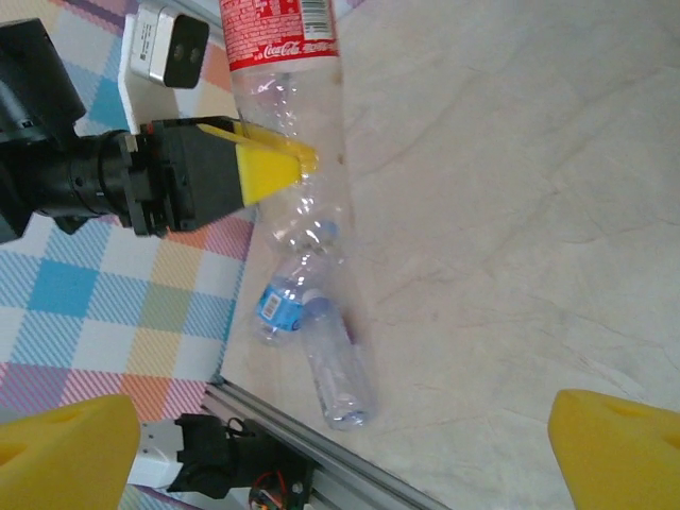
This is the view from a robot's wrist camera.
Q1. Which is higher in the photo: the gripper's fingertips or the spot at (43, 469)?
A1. the gripper's fingertips

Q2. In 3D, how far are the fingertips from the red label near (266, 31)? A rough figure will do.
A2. 0.20 metres

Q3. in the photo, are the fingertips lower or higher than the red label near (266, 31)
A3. lower

